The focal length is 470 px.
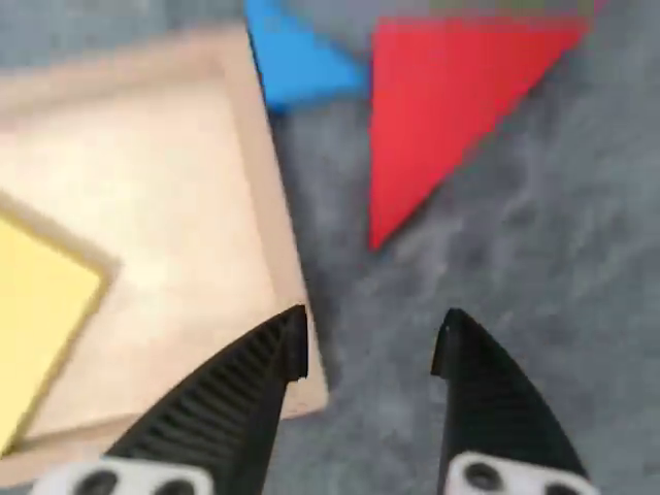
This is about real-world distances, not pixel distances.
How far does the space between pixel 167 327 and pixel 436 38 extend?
0.13 metres

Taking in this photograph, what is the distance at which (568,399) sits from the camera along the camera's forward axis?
0.17m

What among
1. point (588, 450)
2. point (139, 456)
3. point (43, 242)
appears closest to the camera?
point (139, 456)

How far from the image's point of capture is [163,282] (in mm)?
158

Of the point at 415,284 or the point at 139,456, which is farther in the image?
the point at 415,284

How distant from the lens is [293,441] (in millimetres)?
167

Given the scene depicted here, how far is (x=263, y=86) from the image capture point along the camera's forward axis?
152mm

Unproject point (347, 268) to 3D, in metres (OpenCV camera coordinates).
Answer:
(0.008, 0.009, 0.162)

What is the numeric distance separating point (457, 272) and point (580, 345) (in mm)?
54

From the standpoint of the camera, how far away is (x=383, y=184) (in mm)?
152

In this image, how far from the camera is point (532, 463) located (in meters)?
0.08

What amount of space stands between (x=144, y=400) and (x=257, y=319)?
4.8cm

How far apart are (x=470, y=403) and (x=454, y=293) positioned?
7.7 centimetres

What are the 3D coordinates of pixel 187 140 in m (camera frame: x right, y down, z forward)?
(-0.045, -0.033, 0.153)

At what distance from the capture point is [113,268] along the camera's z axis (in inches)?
6.15

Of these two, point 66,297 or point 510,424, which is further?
point 66,297

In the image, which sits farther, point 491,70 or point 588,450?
point 588,450

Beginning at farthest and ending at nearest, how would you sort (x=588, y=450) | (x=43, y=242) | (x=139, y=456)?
1. (x=588, y=450)
2. (x=43, y=242)
3. (x=139, y=456)

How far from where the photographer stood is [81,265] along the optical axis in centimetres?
15.0

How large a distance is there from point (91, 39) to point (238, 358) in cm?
11.2

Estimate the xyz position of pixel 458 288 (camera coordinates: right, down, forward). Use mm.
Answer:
(47, 16, 165)

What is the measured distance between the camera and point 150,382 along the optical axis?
16.1 cm
